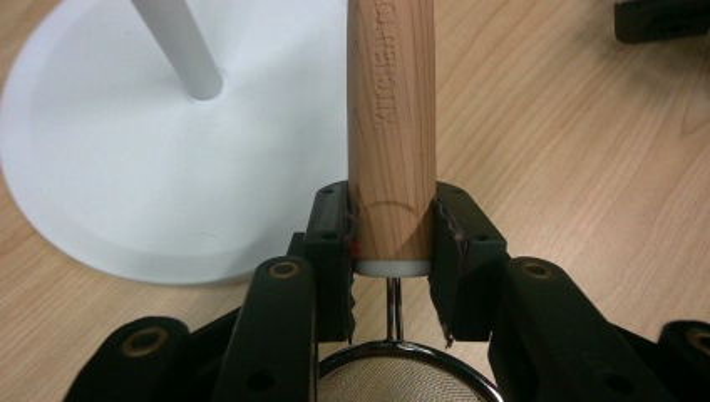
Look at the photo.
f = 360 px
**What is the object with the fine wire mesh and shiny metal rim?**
A kitchen strainer

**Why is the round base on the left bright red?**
It isn't red; it's white.

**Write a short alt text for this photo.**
A black robotic gripper holds a mesh strainer by its wooden handle above a wood-grain surface.

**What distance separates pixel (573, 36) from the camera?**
Pixel (573, 36) is at a depth of 22.1 cm.

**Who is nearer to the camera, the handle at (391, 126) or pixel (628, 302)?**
Depth-wise, of the handle at (391, 126) and pixel (628, 302), the nearer is the handle at (391, 126).

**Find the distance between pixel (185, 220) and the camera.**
From the lens, pixel (185, 220) is about 17.3 cm away.

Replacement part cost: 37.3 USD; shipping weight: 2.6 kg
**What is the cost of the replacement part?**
37.3 USD

